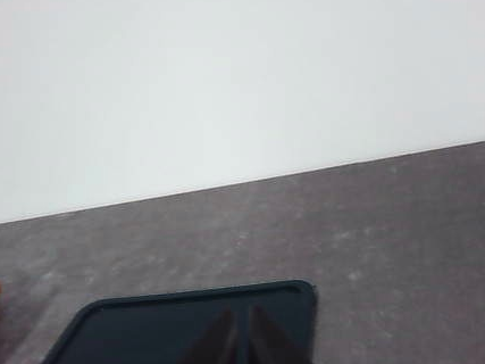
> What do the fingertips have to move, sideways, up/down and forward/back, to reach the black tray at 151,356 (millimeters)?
82 mm left; 236 mm down; 289 mm forward
